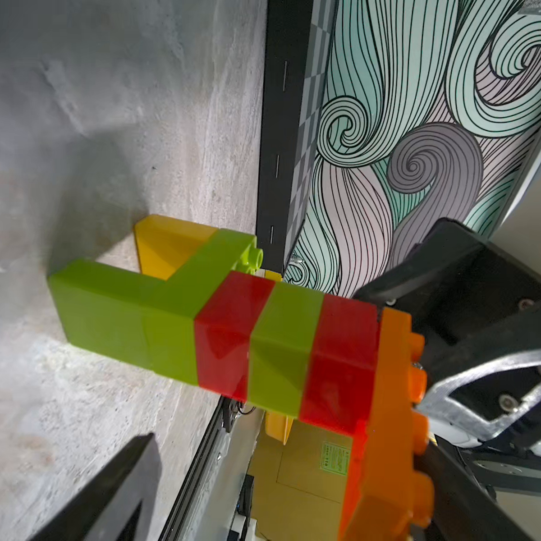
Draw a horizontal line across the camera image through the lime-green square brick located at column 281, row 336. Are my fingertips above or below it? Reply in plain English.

In the camera image, the fingertips are below the lime-green square brick located at column 281, row 336.

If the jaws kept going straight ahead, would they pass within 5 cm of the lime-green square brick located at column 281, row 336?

yes

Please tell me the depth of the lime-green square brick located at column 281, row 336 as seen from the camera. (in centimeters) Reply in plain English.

Close to 9.2 cm.

